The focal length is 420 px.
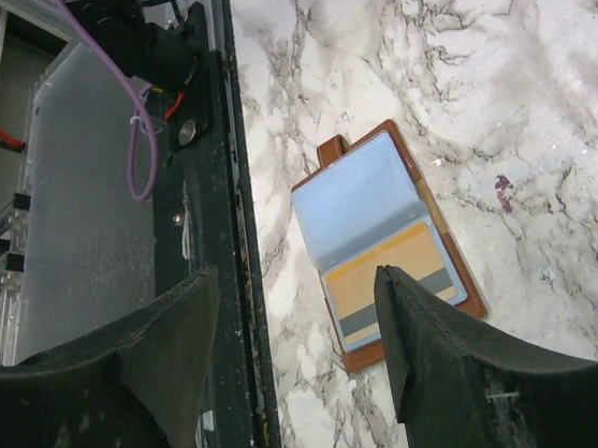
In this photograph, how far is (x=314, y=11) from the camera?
0.40 meters

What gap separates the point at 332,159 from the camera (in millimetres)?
329

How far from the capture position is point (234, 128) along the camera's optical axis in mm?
448

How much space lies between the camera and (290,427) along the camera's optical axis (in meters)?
0.32

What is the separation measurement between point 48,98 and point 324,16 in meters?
0.69

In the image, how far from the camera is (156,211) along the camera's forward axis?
19.66 inches

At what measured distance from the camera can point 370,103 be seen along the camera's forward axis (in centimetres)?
33.4

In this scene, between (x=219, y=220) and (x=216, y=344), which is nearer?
(x=216, y=344)

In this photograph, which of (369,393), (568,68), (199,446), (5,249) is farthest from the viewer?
(5,249)

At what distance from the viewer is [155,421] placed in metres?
0.09

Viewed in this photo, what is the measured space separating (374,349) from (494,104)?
0.592 feet

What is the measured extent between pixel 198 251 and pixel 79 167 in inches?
14.25

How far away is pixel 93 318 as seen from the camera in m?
0.54

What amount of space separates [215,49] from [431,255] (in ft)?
1.23

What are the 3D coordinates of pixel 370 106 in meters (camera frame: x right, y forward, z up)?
(0.058, 0.334, 0.094)

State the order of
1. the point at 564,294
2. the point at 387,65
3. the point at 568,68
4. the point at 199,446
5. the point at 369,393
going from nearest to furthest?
the point at 564,294
the point at 568,68
the point at 369,393
the point at 387,65
the point at 199,446

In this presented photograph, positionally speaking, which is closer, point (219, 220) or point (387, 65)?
point (387, 65)

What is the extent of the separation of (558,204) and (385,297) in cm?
15.8

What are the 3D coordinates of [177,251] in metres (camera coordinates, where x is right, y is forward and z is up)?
(-0.129, 0.455, -0.029)

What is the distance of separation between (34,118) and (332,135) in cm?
78.3

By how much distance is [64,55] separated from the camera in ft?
2.76

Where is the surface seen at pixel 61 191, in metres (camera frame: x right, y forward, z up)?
(-0.391, 0.704, 0.054)

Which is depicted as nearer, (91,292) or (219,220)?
(219,220)
